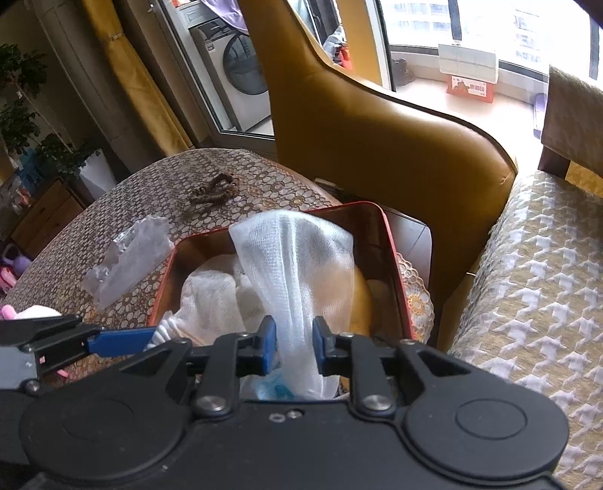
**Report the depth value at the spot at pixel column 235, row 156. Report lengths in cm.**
43.4 centimetres

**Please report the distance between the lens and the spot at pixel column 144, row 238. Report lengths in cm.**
33.7 centimetres

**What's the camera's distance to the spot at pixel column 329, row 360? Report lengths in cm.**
10.0 centimetres

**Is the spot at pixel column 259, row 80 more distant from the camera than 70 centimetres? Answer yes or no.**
yes

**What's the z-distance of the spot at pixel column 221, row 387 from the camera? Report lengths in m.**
0.067 metres

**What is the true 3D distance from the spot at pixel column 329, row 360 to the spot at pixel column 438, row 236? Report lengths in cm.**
49.9 centimetres

